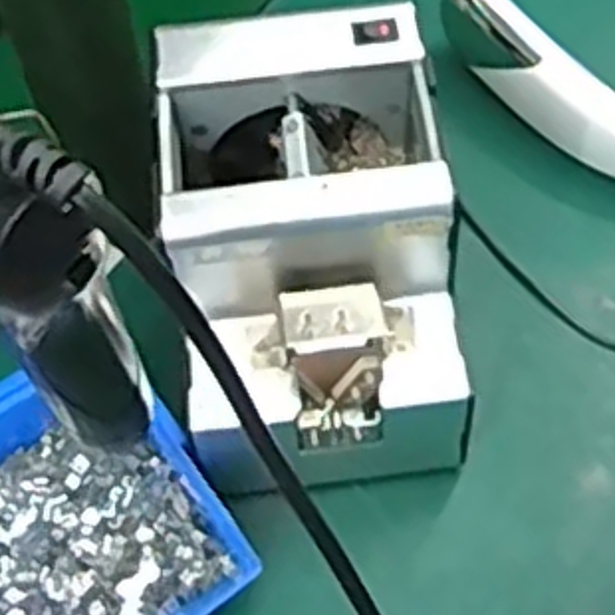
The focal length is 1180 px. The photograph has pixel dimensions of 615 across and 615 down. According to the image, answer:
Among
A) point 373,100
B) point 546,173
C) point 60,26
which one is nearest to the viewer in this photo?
point 60,26

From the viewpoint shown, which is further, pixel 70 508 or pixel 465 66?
pixel 465 66

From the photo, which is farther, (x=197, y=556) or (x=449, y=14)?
(x=449, y=14)

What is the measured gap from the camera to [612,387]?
601 millimetres

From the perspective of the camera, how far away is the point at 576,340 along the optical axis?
618mm

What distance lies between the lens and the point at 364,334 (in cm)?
50.6

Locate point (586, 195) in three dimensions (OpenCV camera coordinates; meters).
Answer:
(0.160, -0.064, 0.671)

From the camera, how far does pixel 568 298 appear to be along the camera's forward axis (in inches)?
24.81

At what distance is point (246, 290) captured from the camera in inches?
20.77

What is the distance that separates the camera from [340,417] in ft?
1.709

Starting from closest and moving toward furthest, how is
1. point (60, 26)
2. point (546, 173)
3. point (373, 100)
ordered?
point (60, 26), point (373, 100), point (546, 173)

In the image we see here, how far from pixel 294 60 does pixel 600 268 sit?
0.218 meters

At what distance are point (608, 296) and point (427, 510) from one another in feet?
0.519

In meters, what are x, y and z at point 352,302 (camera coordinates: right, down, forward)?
(0.019, -0.002, 0.509)

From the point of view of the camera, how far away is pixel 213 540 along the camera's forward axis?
54.5cm

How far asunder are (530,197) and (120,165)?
25.6 cm

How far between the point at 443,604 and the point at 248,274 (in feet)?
0.574

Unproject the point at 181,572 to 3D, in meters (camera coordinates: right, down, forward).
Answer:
(-0.057, 0.119, 0.540)

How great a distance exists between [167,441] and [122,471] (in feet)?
0.169

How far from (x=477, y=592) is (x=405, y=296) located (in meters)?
0.140

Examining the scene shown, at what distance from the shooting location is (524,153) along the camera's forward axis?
68.0 cm

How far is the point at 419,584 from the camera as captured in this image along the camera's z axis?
0.552m

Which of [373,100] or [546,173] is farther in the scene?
[546,173]
